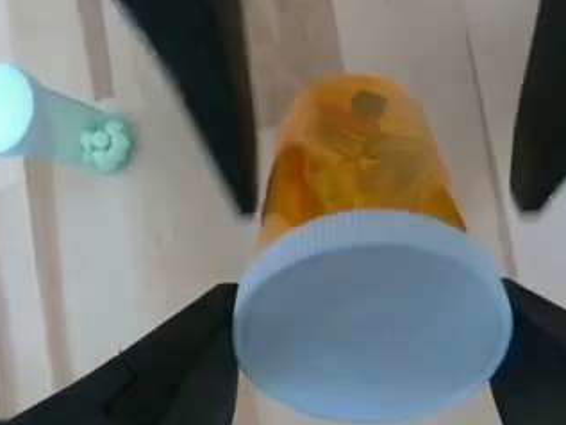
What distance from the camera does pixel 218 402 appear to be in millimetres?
92

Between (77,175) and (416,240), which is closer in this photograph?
(416,240)

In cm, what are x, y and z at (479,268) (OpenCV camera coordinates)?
(3.0, 0.8, 8.6)

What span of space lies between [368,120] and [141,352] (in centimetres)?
7.0

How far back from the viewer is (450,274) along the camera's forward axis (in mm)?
86

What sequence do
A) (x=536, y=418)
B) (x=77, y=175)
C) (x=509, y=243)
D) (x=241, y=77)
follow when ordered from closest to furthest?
(x=536, y=418) → (x=241, y=77) → (x=509, y=243) → (x=77, y=175)

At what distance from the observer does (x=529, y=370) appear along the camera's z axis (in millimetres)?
84

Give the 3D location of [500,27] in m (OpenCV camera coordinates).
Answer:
(0.073, -0.062, 0.190)

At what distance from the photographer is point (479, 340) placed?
0.091 meters

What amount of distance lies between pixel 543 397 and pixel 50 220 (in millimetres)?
199

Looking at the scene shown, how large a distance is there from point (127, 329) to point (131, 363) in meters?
0.154

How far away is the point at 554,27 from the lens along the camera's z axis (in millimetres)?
117

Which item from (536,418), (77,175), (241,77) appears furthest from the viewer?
(77,175)

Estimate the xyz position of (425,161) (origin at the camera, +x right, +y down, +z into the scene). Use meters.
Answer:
(0.028, -0.010, 0.114)

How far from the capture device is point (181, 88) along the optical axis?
106 millimetres

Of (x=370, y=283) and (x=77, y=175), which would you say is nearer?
(x=370, y=283)

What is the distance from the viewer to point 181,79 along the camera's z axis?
10.4 centimetres

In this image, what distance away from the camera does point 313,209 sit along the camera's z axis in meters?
0.100

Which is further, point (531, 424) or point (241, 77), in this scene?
point (241, 77)

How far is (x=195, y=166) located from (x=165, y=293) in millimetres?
48

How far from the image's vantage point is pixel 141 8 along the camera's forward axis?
0.305 ft

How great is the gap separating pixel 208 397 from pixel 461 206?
0.426 feet
